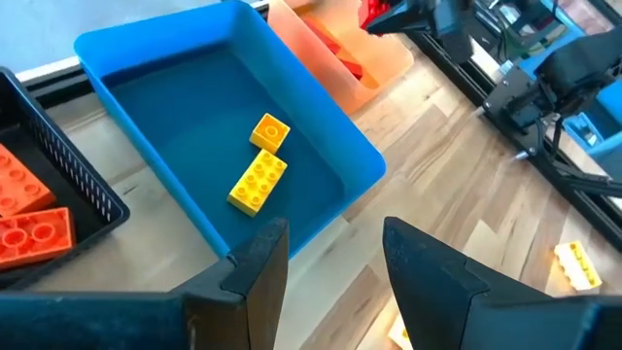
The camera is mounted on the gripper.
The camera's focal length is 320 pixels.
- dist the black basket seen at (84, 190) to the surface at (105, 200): 0.037 m.
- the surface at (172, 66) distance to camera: 0.353 m.
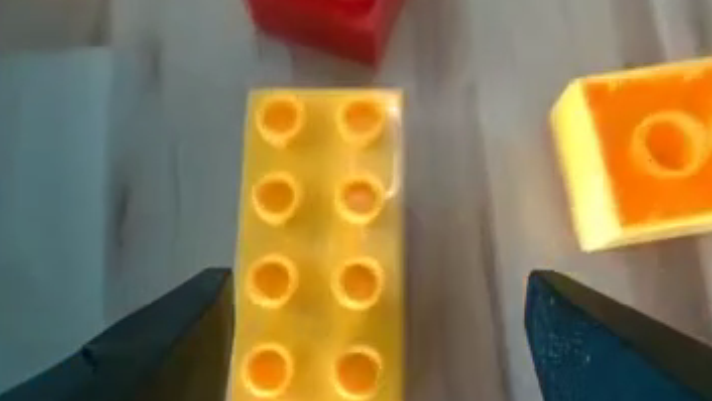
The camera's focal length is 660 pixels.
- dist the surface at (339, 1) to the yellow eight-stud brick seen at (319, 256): 0.054 m.
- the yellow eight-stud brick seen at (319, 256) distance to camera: 0.124 m.
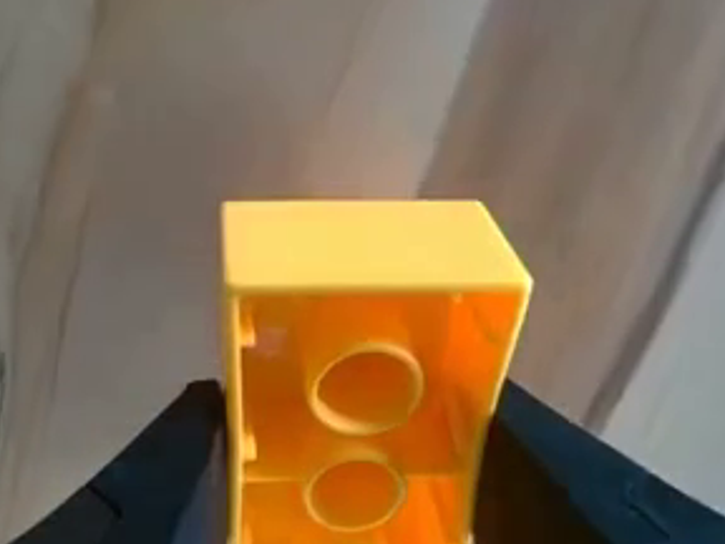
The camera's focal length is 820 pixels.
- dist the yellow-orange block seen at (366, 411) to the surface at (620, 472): 0.027 m.
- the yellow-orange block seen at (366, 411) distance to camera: 0.093 m.
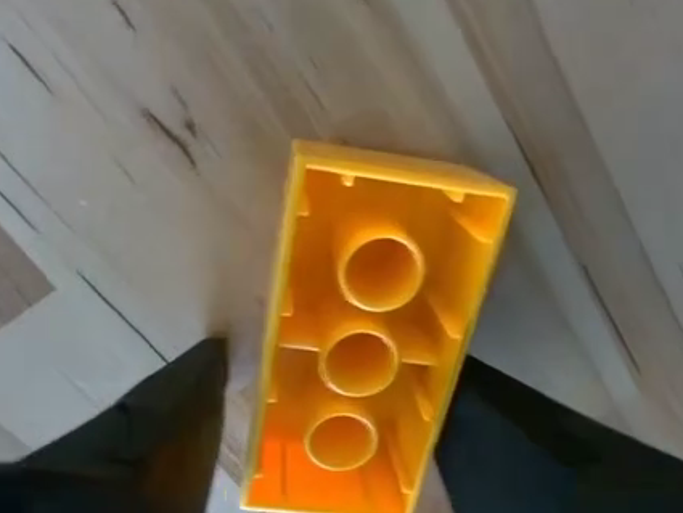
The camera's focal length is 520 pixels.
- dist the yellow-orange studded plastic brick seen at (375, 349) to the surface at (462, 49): 0.054 m.
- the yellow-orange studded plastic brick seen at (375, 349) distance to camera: 0.090 m.
